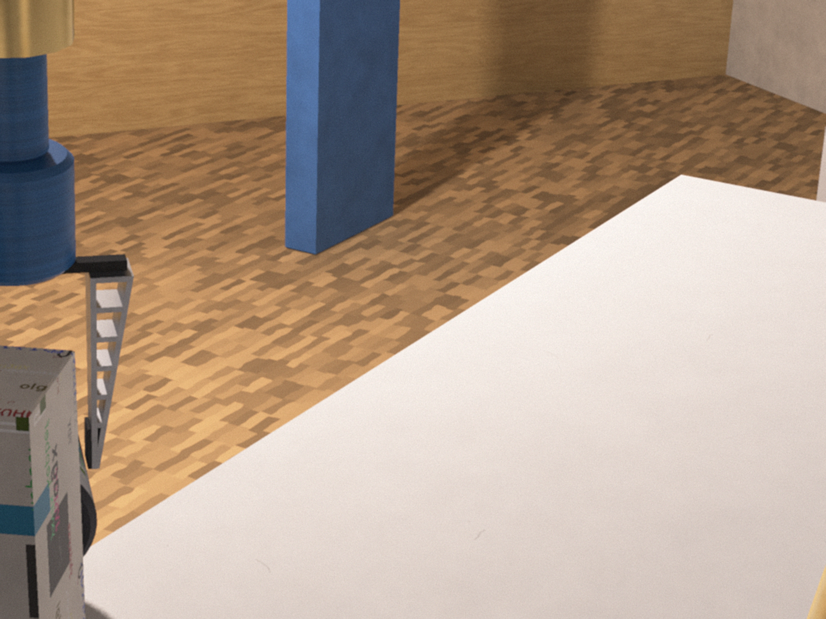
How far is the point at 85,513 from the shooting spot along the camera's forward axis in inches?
36.89

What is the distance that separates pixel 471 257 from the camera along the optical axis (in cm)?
342.4

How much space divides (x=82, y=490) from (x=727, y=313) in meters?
0.691

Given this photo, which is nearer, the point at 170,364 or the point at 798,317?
the point at 798,317

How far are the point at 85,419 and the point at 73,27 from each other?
0.232 m

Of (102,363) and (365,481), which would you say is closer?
(102,363)

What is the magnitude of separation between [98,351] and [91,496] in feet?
0.272

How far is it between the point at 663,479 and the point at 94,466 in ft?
1.300

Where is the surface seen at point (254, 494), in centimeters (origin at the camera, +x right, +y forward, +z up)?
(-10.3, 112.8, -12.0)

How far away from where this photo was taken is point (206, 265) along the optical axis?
3.329 metres

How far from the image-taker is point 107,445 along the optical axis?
259.9cm

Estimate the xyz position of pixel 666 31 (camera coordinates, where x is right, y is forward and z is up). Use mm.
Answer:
(698, 4776, 766)

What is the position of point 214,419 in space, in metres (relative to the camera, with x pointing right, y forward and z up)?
(-0.307, 2.695, -0.171)

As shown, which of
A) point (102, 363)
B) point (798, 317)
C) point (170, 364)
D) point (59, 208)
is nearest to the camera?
point (59, 208)

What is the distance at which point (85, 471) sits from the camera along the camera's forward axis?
96.4 cm

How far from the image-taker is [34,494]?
564 millimetres

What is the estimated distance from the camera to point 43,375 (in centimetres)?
58.1

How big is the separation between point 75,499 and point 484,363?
74.5 cm

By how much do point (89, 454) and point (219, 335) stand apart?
2038 mm

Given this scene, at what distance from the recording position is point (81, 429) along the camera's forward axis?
2646 millimetres

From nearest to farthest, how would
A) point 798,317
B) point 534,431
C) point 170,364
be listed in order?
1. point 534,431
2. point 798,317
3. point 170,364

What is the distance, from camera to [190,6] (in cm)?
413.5
